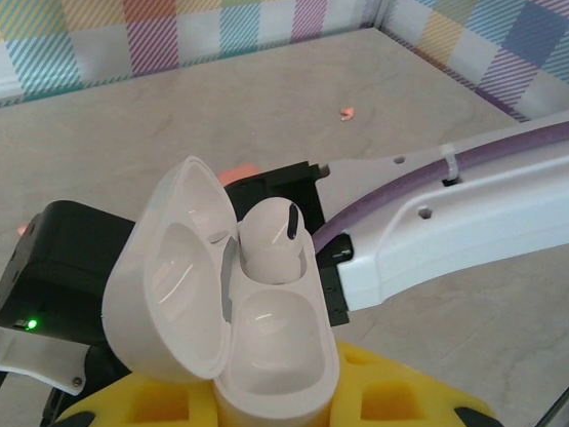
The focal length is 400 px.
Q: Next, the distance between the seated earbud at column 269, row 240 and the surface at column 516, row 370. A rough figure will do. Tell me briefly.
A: Approximately 0.45 m.
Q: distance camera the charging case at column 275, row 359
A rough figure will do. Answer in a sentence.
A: The depth is 0.07 m.
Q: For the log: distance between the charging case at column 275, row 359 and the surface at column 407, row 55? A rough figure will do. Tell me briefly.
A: Roughly 0.92 m in a straight line.
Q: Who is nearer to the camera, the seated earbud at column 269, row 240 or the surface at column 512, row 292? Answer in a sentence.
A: The seated earbud at column 269, row 240 is closer.
